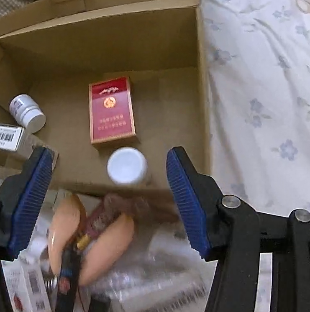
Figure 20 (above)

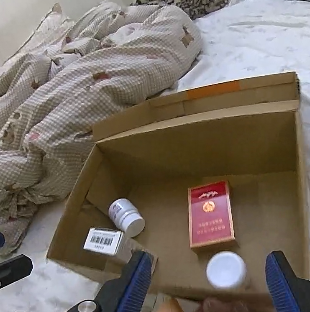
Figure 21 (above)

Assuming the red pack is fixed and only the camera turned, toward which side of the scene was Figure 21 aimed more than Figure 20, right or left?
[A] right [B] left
[B] left
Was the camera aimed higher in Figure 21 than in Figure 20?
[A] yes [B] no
[A] yes
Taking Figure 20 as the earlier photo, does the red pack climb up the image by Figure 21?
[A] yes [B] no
[B] no
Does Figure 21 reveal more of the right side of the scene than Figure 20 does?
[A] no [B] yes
[A] no
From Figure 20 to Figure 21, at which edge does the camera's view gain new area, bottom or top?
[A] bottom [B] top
[B] top
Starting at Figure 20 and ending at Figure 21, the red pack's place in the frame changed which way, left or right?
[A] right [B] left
[A] right
